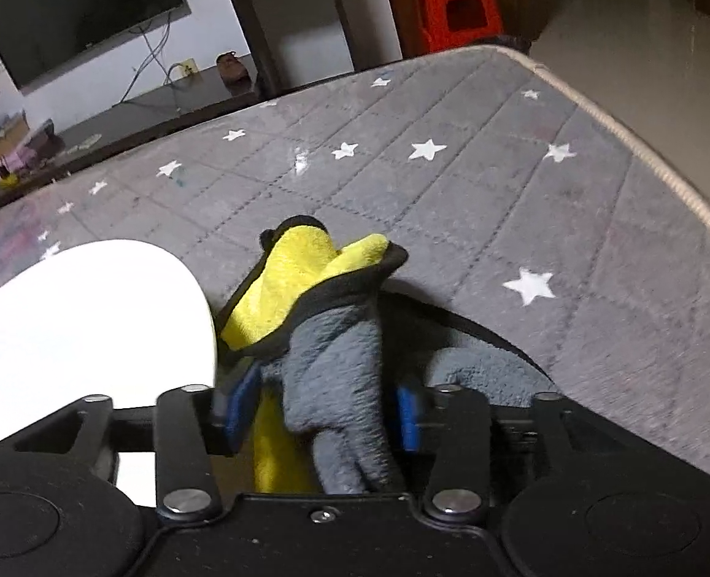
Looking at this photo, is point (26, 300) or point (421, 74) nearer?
point (26, 300)

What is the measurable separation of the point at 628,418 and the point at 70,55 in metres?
2.448

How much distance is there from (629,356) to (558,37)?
253.7 cm

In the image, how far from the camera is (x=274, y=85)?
5.800 feet

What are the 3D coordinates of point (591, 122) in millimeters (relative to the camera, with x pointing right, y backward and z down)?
(165, -270, -110)

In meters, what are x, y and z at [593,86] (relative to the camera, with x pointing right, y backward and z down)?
(1.016, -1.602, -0.819)

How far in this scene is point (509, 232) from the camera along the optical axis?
0.718 feet

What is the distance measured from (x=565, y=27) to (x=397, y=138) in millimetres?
2573

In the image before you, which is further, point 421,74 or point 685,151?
point 685,151

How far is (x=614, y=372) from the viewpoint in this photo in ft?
0.505

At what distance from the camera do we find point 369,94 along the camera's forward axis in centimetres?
37.3

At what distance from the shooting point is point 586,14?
2268 millimetres

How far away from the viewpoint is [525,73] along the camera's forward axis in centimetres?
34.2

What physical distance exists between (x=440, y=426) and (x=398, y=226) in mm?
171

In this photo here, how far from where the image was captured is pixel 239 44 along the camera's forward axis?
1866 millimetres

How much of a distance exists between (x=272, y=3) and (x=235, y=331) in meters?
1.920

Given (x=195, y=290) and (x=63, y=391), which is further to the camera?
(x=63, y=391)

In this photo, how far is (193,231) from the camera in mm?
288

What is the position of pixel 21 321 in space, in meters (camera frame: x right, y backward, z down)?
(-0.195, -0.219, 0.024)

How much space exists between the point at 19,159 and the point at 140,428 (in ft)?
7.708

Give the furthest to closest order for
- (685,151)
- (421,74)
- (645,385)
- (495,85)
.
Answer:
(685,151) > (421,74) > (495,85) > (645,385)

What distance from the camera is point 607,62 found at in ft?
5.728

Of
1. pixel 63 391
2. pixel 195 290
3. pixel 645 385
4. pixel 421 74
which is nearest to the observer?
pixel 645 385
